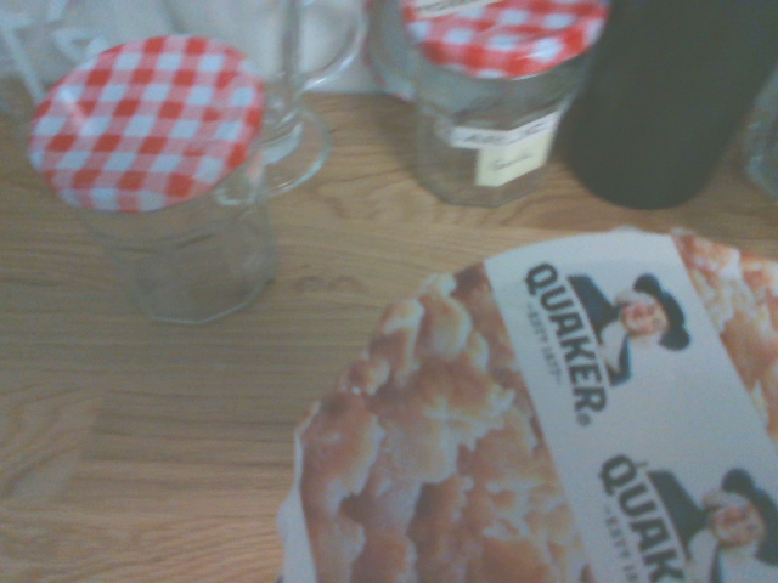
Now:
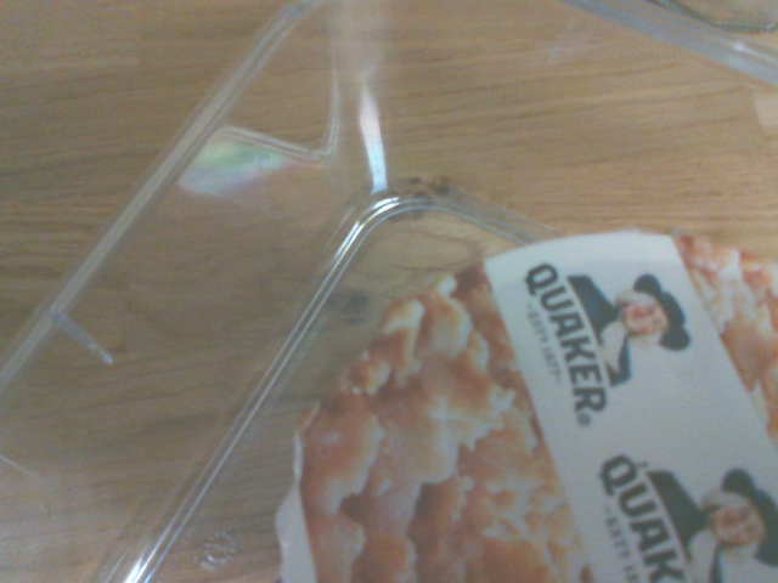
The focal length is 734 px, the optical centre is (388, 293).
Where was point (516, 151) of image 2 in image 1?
out of view
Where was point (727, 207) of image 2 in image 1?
out of view
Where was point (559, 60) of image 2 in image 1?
out of view
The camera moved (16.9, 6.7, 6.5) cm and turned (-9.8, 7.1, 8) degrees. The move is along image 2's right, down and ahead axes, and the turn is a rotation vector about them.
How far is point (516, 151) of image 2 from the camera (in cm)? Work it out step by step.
In image 1: out of view, so can't triangulate
Estimated depth ≈ 38.5 cm
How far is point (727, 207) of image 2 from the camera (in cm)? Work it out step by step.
In image 1: out of view, so can't triangulate
Estimated depth ≈ 37.2 cm
